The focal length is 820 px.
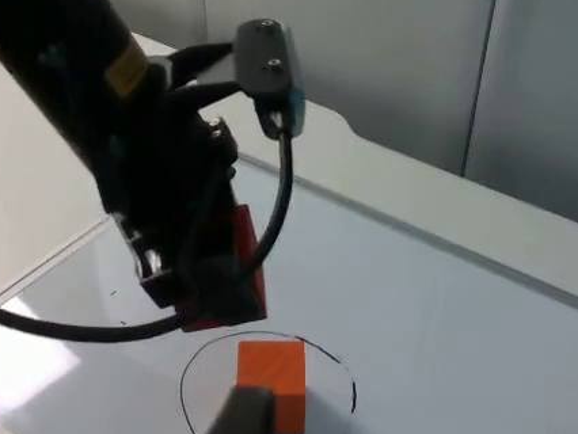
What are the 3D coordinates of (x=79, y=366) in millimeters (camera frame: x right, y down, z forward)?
(-163, 117, 650)

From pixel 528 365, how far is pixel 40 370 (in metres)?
0.382

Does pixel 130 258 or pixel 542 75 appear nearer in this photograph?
pixel 130 258

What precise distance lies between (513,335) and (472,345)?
37 millimetres

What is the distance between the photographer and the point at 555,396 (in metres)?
0.630

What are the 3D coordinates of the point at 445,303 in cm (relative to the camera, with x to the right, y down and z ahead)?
(13.4, 7.4, 70.4)

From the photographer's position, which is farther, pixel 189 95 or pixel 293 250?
pixel 293 250

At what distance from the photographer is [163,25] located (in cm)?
112.7

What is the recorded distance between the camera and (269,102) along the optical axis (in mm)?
389

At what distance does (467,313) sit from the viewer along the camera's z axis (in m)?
0.695

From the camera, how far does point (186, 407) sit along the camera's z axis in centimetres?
61.8

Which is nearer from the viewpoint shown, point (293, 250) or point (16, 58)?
point (16, 58)

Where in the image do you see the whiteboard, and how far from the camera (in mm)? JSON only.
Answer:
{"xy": [523, 350], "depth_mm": 665}

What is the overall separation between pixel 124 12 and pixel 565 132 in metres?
0.638

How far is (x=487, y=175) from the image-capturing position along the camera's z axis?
92.0cm

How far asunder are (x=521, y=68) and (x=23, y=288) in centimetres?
51.4

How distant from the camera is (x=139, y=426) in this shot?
0.606m

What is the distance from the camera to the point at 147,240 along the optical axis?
407mm
